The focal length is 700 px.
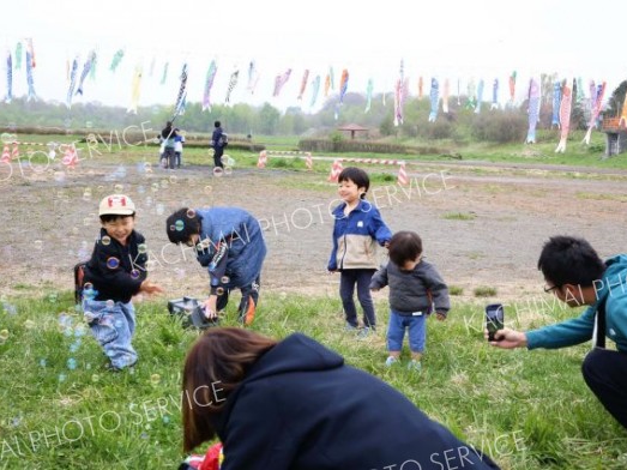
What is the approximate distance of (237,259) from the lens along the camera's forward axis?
5318mm

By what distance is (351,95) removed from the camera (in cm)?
4368

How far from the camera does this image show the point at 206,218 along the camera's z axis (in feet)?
16.5

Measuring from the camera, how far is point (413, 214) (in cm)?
1363

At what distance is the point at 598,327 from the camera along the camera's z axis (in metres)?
3.34

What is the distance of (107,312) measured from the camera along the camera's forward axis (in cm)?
437

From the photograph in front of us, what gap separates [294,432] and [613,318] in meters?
1.78

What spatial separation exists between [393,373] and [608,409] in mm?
1376

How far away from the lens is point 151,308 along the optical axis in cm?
575

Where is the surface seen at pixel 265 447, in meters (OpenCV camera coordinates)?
(-0.13, 0.58, 1.92)

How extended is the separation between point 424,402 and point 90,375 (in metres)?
1.98

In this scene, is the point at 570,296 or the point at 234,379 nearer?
the point at 234,379

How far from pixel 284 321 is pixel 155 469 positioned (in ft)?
7.75

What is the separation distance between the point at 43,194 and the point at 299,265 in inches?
315

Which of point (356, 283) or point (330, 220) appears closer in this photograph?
point (356, 283)

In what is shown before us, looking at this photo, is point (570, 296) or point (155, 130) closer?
point (570, 296)

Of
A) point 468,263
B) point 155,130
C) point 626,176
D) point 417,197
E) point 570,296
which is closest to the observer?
point 570,296

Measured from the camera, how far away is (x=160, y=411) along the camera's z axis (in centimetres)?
364

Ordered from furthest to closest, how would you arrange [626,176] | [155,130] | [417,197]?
[155,130] > [626,176] > [417,197]

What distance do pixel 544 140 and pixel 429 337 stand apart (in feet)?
131

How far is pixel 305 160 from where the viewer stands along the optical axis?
27.5 meters

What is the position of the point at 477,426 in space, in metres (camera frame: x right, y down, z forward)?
(0.84, 0.98, 3.60)

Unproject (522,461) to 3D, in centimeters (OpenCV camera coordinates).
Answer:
(96, 104, 322)
